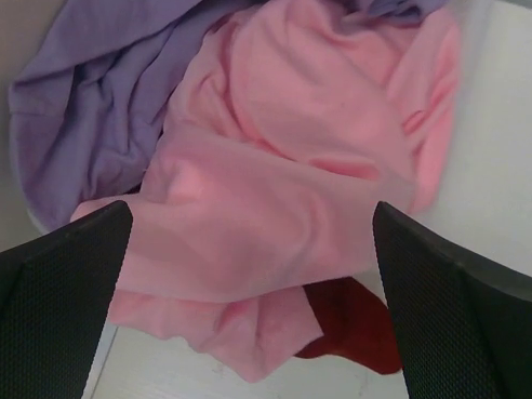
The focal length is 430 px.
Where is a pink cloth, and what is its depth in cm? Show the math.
Position in the image: (310, 111)
Opposite edges: (157, 335), (388, 23)
Size in the image = √((388 − 157)² + (335 − 23)²) = 388 px
True size ≈ 26.3 cm
Depth = focal length × true size / size in the image = 430 × 26.3 / 388 = 29.1 cm
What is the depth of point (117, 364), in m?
0.367
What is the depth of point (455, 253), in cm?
9.8
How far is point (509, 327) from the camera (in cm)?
6.5
